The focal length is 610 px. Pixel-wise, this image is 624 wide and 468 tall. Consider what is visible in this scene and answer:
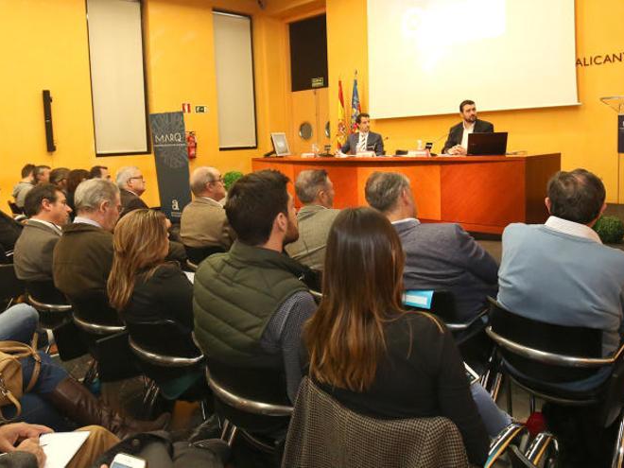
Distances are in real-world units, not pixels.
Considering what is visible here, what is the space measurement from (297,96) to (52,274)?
370 inches

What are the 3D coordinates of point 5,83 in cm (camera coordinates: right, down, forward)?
(-459, -225, 933)

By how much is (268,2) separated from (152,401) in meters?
10.4

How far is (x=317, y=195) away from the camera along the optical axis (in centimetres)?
404

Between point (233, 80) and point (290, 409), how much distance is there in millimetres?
10823

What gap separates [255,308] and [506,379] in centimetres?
150

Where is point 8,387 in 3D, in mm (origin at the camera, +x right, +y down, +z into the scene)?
(-1177, 594, 2413)

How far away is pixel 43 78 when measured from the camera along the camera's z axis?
9693mm

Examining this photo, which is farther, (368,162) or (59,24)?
(59,24)

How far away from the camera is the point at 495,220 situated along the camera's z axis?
222 inches

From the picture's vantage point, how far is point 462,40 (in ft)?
28.7

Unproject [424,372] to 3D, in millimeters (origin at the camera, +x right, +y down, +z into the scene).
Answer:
(278, 342, 1495)

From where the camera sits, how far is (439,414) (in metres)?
1.55

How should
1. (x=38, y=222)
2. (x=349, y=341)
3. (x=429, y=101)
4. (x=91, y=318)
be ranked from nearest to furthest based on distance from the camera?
1. (x=349, y=341)
2. (x=91, y=318)
3. (x=38, y=222)
4. (x=429, y=101)

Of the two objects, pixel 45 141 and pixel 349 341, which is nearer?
pixel 349 341

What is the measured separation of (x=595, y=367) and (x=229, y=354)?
4.42 feet

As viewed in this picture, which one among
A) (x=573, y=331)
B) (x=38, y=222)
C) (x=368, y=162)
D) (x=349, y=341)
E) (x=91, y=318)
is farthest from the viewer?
(x=368, y=162)

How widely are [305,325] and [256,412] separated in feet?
1.77

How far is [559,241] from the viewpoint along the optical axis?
239 centimetres

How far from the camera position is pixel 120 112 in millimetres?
10639

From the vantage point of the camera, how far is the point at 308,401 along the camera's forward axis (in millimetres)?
1580

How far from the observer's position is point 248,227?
2.28 metres

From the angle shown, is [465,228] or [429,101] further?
[429,101]
